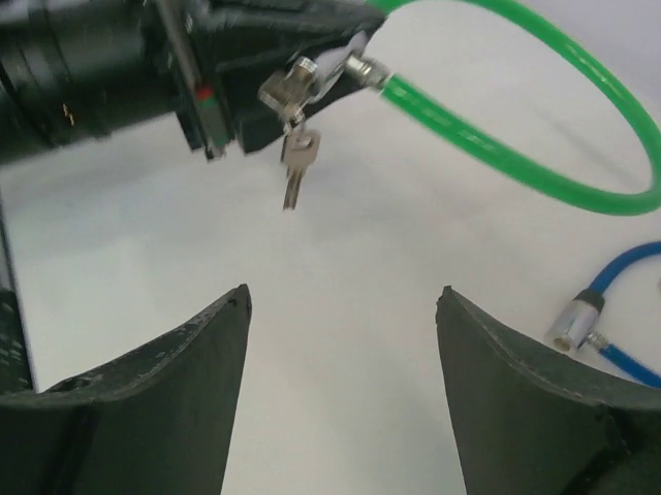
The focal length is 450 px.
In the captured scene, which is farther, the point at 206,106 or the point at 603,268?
the point at 603,268

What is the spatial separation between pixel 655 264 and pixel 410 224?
0.732 ft

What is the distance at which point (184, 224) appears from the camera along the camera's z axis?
0.39 metres

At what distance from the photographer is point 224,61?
0.18 m

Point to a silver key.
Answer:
[297, 170]

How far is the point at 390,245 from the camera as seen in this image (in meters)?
0.39

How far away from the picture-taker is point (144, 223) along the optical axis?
1.271ft

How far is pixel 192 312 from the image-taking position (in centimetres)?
33.6

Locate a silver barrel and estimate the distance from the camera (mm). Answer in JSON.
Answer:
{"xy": [574, 320], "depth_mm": 322}

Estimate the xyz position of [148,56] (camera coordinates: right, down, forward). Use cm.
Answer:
(-7.8, -8.2, 19.3)

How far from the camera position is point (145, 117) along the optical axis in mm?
215

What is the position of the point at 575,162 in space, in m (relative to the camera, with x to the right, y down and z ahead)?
(0.266, -0.092, 0.470)

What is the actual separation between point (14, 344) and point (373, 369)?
248 millimetres

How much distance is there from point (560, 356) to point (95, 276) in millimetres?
349

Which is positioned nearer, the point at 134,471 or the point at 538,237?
the point at 134,471

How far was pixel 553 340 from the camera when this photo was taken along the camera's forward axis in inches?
13.03

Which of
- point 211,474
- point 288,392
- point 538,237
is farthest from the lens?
point 538,237

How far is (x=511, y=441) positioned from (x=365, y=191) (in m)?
0.35

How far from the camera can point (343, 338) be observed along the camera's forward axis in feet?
1.08
